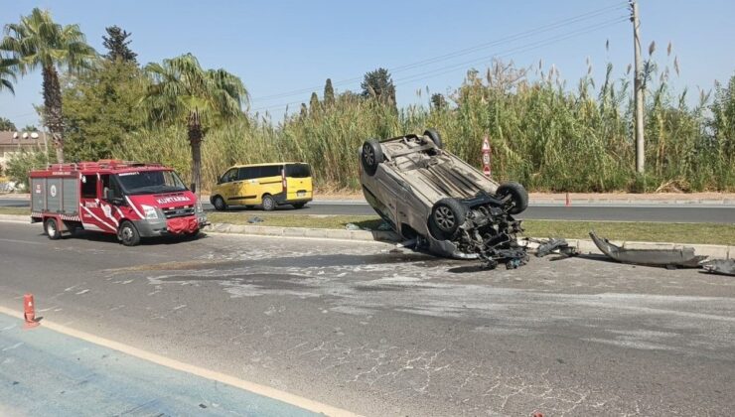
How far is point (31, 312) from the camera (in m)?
6.195
